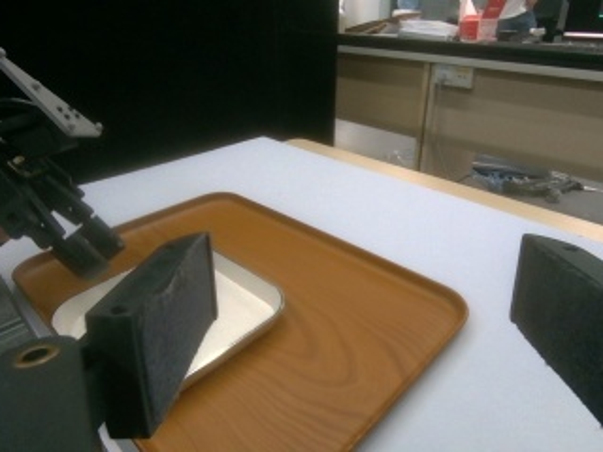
quick q: the surface at (340, 355) farther from cam than the surface at (185, 66)?
no
what is distance between the surface at (494, 428) and the surface at (340, 355)
No need to be exact.
12 cm
Depth of the surface at (494, 428) from the viewer? No need to be exact.
27 cm
Can you tell how far the surface at (146, 59) is from the camera? No need to be exact.
86 cm
Taking depth into account, what's the distance between the surface at (185, 66) and the surface at (59, 108)? No need to be exact.
63 cm
distance camera the surface at (449, 172)
No need to be exact.
220 cm
